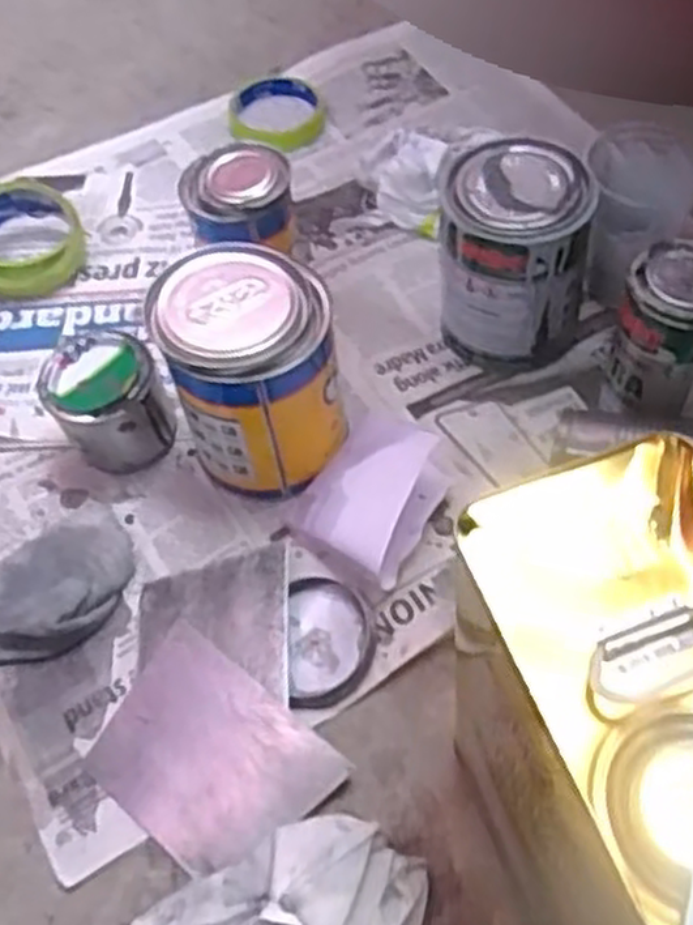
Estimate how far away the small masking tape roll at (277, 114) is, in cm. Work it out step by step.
Opposite edges: (227, 115), (326, 115)
True span ≈ 9.0 cm
Span in the image = 326 − 227 = 99 px
Focal length ≈ 970 px
Distance = focal length × true span / span in the image = 970 × 9.0 / 99 = 88.2 cm
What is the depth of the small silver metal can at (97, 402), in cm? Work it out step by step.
Opposite edges: (105, 330), (105, 472)
True span ≈ 9.6 cm
Span in the image = 472 − 330 = 142 px
Distance = focal length × true span / span in the image = 970 × 9.6 / 142 = 65.6 cm
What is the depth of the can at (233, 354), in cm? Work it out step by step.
Opposite edges: (245, 243), (247, 496)
True span ≈ 16.3 cm
Span in the image = √((247 − 245)² + (496 − 243)²) = 253 px
Distance = focal length × true span / span in the image = 970 × 16.3 / 253 = 62.5 cm
